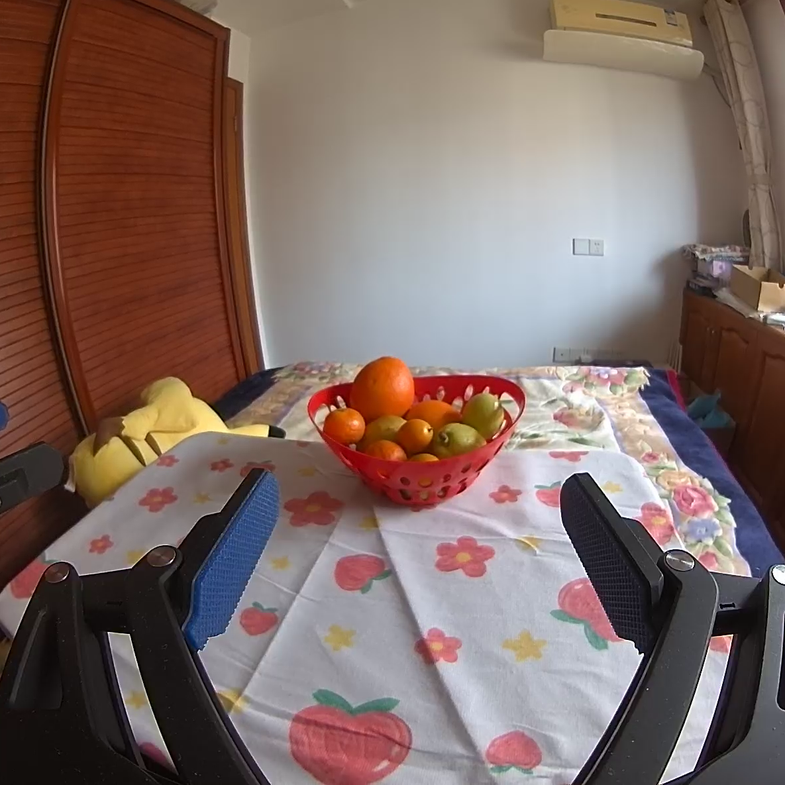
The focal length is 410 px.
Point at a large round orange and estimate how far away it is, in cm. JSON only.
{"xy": [384, 388], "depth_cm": 47.3}
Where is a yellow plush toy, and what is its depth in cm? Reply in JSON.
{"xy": [130, 442], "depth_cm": 63.0}
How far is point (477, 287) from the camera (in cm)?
212.7
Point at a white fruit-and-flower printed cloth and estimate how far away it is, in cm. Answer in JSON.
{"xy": [439, 646], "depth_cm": 25.1}
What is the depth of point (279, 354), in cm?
248.5
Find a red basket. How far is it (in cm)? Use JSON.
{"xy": [414, 484], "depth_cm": 37.9}
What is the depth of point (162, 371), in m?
0.99
